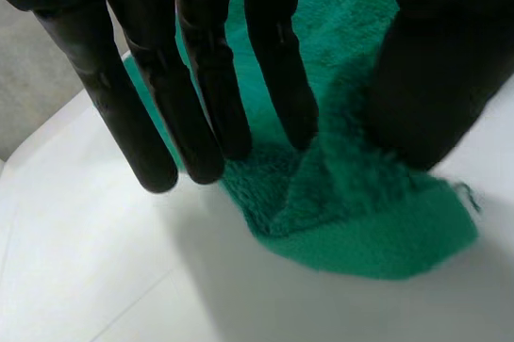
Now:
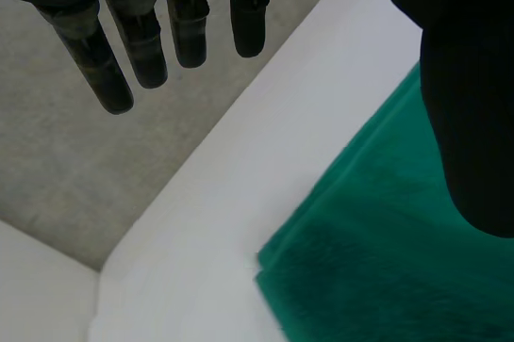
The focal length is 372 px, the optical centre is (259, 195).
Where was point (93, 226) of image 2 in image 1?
[3, 108]
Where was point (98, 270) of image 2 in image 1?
[4, 160]
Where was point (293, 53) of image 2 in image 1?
out of view
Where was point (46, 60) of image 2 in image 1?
out of view
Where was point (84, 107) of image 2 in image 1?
out of view
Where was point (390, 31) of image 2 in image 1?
out of view
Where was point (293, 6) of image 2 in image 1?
out of view
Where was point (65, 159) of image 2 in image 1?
out of view
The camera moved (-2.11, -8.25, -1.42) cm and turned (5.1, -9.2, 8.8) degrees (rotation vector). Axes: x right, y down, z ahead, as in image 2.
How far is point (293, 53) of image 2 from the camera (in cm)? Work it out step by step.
In image 1: out of view, so can't triangulate
Estimated depth ≈ 57.9 cm
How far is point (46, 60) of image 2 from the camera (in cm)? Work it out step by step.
In image 1: out of view, so can't triangulate
Estimated depth ≈ 55.2 cm
